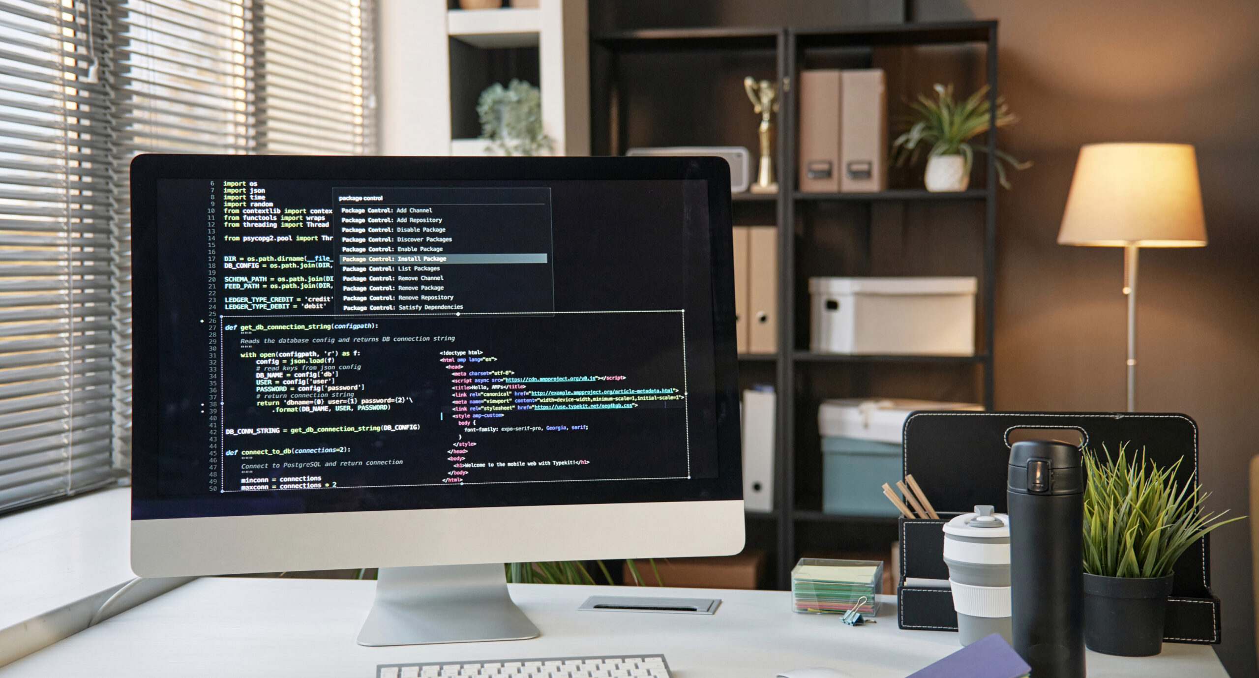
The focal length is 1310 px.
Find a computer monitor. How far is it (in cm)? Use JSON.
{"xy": [433, 371], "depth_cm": 154.0}
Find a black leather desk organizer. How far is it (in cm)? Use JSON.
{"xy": [979, 480], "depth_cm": 162.4}
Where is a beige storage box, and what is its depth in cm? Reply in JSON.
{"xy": [893, 316], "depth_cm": 300.2}
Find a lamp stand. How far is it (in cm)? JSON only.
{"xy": [1132, 318], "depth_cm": 297.5}
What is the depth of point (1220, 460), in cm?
316.9
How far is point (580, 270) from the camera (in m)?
1.568
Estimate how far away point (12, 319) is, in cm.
203.4
